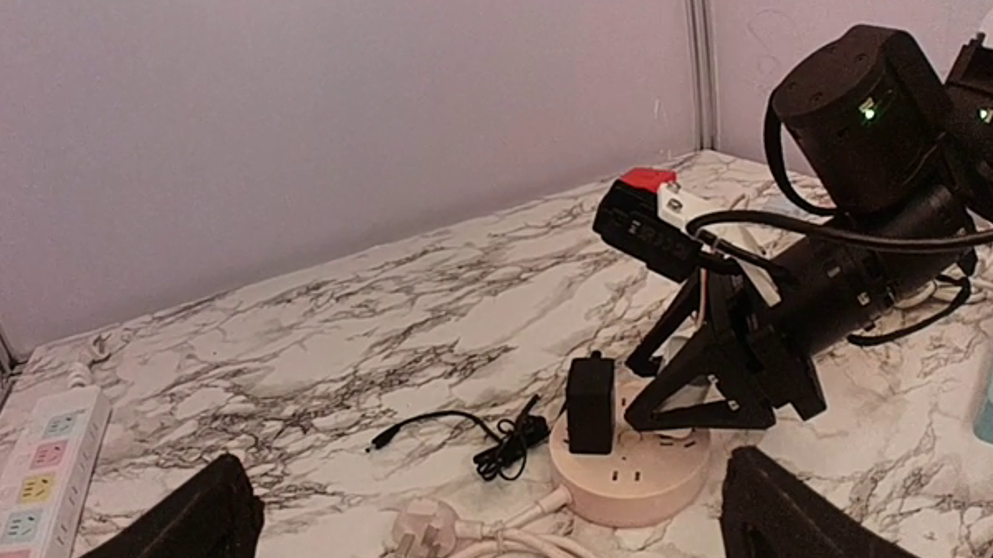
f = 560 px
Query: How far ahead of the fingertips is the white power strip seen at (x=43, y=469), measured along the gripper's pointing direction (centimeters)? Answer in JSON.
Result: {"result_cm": 13.1}
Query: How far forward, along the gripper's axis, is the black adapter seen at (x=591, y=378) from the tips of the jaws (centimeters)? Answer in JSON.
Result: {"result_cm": 17.0}
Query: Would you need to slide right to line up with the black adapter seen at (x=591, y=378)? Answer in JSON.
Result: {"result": true}
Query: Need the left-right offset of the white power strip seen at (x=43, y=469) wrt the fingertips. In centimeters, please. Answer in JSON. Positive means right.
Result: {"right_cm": -34.6}
